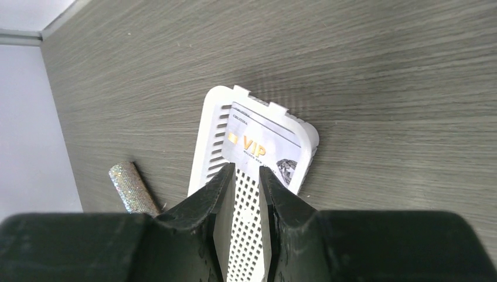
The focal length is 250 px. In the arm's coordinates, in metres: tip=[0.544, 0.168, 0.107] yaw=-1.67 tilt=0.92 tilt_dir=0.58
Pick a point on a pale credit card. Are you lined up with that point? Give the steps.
Pale credit card: at (261, 144)
Going straight down, the gripper lands at: (300, 149)
Error right in the picture: about -0.038 m
Error up in the picture: about -0.001 m
Picture right, in the arm's axes = (cos(yaw), sin(yaw)) = (cos(-1.67), sin(-1.67)) = (-0.099, -0.995)
Picture up, in the arm's axes = (-sin(yaw), cos(yaw)) = (0.995, -0.099)
Move = error right * picture right + error up * picture up = -0.038 * (-0.099, -0.995) + (-0.001) * (0.995, -0.099) = (0.003, 0.038) m
Goal = tip + move = (0.544, 0.168) + (0.003, 0.038) = (0.547, 0.206) m
Distance to move = sqrt(0.003^2 + 0.038^2) = 0.038 m
Lined up (within 0.02 m)? 0.038 >= 0.02, so no
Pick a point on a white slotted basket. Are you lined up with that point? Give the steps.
White slotted basket: at (245, 264)
Going straight down, the gripper lands at: (300, 149)
Error right in the picture: about -0.073 m
Error up in the picture: about -0.153 m
Picture right, in the arm's axes = (cos(yaw), sin(yaw)) = (cos(-1.67), sin(-1.67)) = (-0.099, -0.995)
Picture up, in the arm's axes = (-sin(yaw), cos(yaw)) = (0.995, -0.099)
Move = error right * picture right + error up * picture up = -0.073 * (-0.099, -0.995) + (-0.153) * (0.995, -0.099) = (-0.145, 0.088) m
Goal = tip + move = (0.544, 0.168) + (-0.145, 0.088) = (0.399, 0.256) m
Distance to move = sqrt((-0.145)^2 + 0.088^2) = 0.170 m
Lined up (within 0.02 m)? 0.170 >= 0.02, so no
